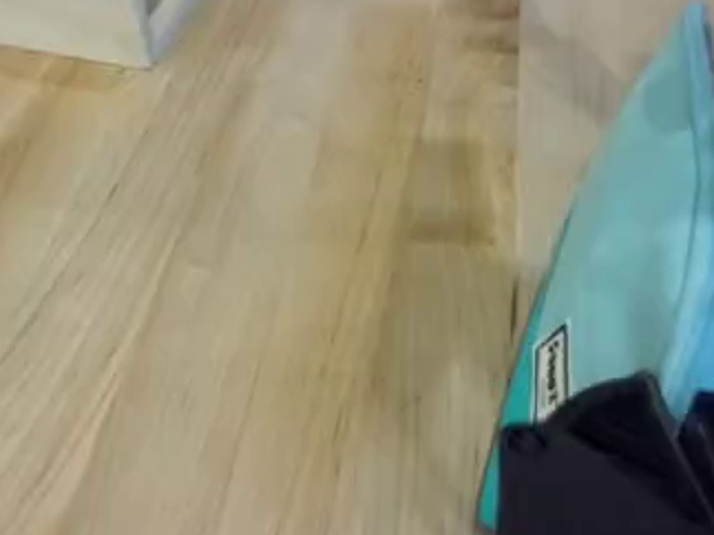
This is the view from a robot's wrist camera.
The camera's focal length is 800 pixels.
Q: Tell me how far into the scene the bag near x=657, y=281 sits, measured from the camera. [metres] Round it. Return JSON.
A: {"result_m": 0.21}
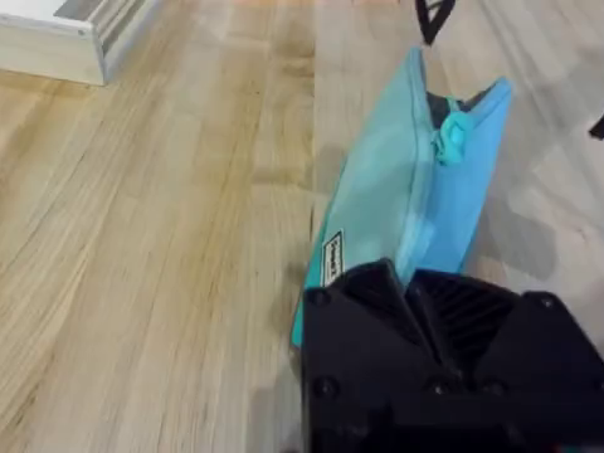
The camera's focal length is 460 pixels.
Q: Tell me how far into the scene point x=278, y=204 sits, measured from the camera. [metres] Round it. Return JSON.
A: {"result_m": 0.33}
